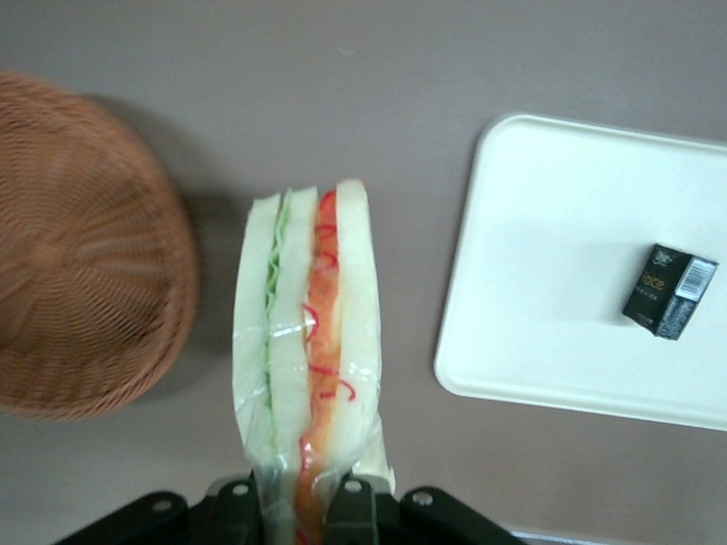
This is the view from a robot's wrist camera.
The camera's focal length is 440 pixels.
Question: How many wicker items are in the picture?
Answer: Just one

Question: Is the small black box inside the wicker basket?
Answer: No, the small black box is on the white tray.

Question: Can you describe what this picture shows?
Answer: A gripper is at a wrapped sandwich on a grey surface, with a round wicker basket on the left and a white tray holding a small black box on the right.

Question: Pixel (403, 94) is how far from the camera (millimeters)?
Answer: approximately 374 mm

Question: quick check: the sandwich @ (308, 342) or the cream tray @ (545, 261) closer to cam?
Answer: the sandwich

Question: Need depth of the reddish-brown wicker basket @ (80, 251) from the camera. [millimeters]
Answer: approximately 393 mm

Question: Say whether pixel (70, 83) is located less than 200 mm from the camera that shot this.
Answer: no

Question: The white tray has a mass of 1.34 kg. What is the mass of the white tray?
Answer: The white tray has a mass of 1.34 kg.

